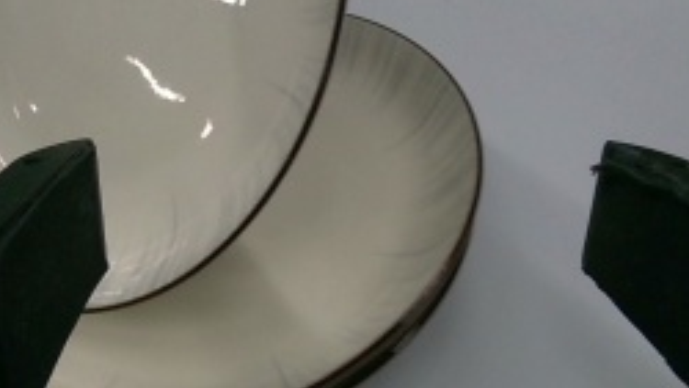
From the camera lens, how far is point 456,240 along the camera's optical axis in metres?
0.159

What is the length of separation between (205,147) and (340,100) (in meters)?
0.084

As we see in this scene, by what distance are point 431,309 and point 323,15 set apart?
76mm

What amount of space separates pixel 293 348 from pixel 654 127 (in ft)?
0.528

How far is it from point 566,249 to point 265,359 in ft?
0.336

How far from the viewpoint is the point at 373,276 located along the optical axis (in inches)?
7.21

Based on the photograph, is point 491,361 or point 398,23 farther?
point 398,23

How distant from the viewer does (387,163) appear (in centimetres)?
21.1

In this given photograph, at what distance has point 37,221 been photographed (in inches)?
2.88

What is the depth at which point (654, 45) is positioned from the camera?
0.885 ft

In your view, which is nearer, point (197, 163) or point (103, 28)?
point (197, 163)

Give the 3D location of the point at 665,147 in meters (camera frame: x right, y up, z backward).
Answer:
(0.117, 0.018, -0.228)

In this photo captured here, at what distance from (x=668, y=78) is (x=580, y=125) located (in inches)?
1.90

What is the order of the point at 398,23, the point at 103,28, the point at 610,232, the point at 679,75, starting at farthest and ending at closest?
the point at 398,23 → the point at 679,75 → the point at 103,28 → the point at 610,232

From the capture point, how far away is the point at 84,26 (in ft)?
0.601

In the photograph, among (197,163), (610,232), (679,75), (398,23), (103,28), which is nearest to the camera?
(610,232)

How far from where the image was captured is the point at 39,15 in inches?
7.29

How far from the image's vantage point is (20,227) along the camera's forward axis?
0.227 feet

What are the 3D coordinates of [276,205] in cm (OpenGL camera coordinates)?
(-2.5, -0.4, -21.6)

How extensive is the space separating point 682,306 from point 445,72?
12.9 centimetres

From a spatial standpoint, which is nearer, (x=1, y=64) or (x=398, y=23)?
(x=1, y=64)

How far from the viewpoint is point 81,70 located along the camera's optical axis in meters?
0.184

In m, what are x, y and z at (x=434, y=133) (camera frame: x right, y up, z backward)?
(0.029, 0.020, -0.197)
